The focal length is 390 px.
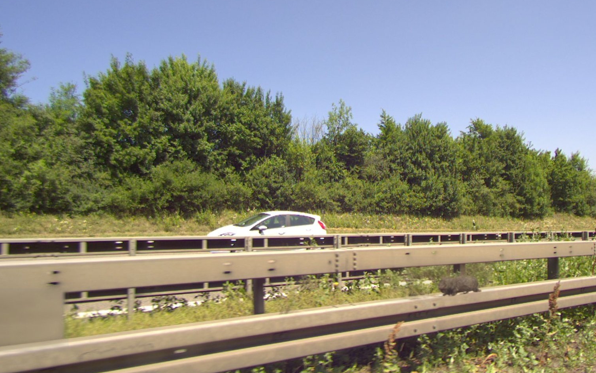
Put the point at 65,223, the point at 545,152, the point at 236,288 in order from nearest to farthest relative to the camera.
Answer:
1. the point at 236,288
2. the point at 65,223
3. the point at 545,152

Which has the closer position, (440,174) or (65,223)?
(65,223)

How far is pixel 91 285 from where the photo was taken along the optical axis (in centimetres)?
238

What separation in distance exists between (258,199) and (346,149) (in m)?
9.96

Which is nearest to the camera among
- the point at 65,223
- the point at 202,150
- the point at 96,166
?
the point at 65,223

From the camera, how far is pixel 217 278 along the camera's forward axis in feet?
8.96

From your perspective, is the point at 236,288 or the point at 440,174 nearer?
the point at 236,288

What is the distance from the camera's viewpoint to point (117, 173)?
2471cm

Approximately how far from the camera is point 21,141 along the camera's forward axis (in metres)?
22.4

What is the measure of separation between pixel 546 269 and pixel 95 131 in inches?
1068

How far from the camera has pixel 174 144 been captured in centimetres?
2627

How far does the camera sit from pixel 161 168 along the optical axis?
2440 centimetres

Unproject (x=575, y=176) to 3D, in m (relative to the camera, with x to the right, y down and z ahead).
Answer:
(33.92, -1.20, 45.22)

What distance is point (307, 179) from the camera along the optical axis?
3037cm

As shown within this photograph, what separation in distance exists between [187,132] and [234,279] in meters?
26.2

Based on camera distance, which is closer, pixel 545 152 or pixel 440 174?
pixel 440 174

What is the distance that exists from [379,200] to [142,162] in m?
17.9

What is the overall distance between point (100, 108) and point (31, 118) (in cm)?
345

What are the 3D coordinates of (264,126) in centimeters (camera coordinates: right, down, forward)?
(-243, -436, 3000)

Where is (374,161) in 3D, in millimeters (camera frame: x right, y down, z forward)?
(6851, -2143, 34361)

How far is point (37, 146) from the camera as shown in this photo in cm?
2310

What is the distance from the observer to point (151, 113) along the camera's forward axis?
26.4 m

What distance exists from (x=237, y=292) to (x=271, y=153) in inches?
1051
